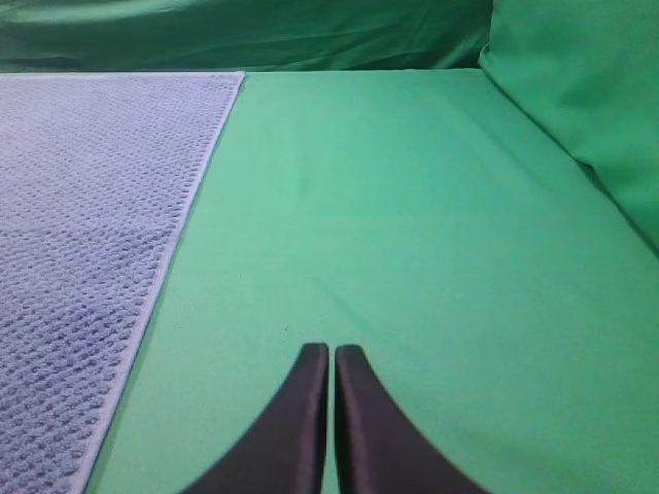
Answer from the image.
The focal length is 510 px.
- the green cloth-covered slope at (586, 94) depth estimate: 17.6 inches
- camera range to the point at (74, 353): 11.4 inches
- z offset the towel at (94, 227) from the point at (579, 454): 5.8 inches
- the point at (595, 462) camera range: 9.3 inches
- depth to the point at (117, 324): 12.1 inches
